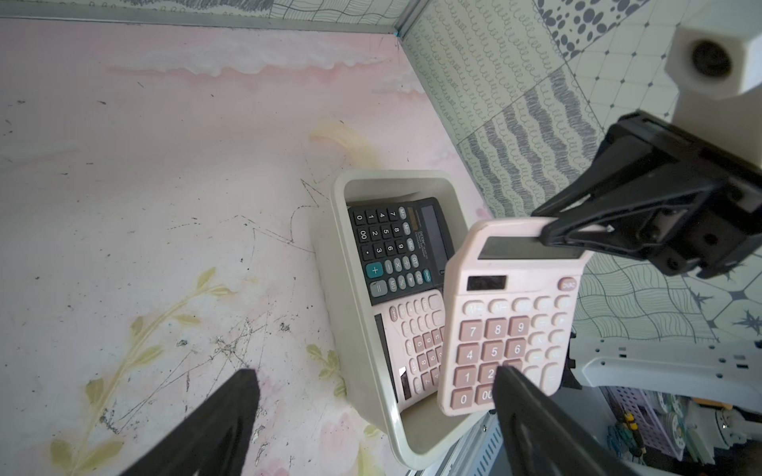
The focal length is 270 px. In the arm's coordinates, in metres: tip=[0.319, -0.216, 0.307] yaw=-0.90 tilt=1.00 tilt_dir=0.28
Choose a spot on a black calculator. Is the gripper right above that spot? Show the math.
Black calculator: at (403, 240)
Spot straight below the gripper: (255, 367)
Gap right in the image ≈ 0.148 m
Gap up in the image ≈ 0.144 m
Image right, in the arm's axes = (cos(yaw), sin(yaw)) = (cos(-0.90), sin(-0.90)) = (0.622, -0.783)
Image up, in the arm's axes = (-sin(yaw), cos(yaw)) = (0.783, 0.622)
Move = gap right · image right + gap up · image up = 0.148 · (0.622, -0.783) + 0.144 · (0.783, 0.622) = (0.205, -0.026) m
Goal = tip + move = (0.319, -0.216) + (0.205, -0.026) = (0.524, -0.242) m
Length of the move = √(0.205² + (-0.026)²) = 0.207 m
Lined up (within 0.02 m)? 0.207 ≥ 0.02, so no
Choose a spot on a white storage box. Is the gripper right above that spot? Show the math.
White storage box: at (422, 432)
Spot straight below the gripper: (255, 367)
Gap right in the image ≈ 0.164 m
Gap up in the image ≈ -0.061 m
Image right, in the arm's axes = (cos(yaw), sin(yaw)) = (cos(-0.90), sin(-0.90)) = (0.622, -0.783)
Image up, in the arm's axes = (-sin(yaw), cos(yaw)) = (0.783, 0.622)
Move = gap right · image right + gap up · image up = 0.164 · (0.622, -0.783) + (-0.061) · (0.783, 0.622) = (0.054, -0.166) m
Goal = tip + move = (0.319, -0.216) + (0.054, -0.166) = (0.373, -0.382) m
Length of the move = √(0.054² + (-0.166)²) = 0.175 m
Lined up (within 0.02 m)? 0.175 ≥ 0.02, so no
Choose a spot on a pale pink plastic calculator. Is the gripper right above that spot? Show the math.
Pale pink plastic calculator: at (512, 280)
Spot straight below the gripper: (255, 367)
Gap right in the image ≈ 0.127 m
Gap up in the image ≈ 0.055 m
Image right, in the arm's axes = (cos(yaw), sin(yaw)) = (cos(-0.90), sin(-0.90)) = (0.622, -0.783)
Image up, in the arm's axes = (-sin(yaw), cos(yaw)) = (0.783, 0.622)
Move = gap right · image right + gap up · image up = 0.127 · (0.622, -0.783) + 0.055 · (0.783, 0.622) = (0.122, -0.065) m
Goal = tip + move = (0.319, -0.216) + (0.122, -0.065) = (0.441, -0.281) m
Length of the move = √(0.122² + (-0.065)²) = 0.138 m
Lined up (within 0.02 m)? 0.138 ≥ 0.02, so no
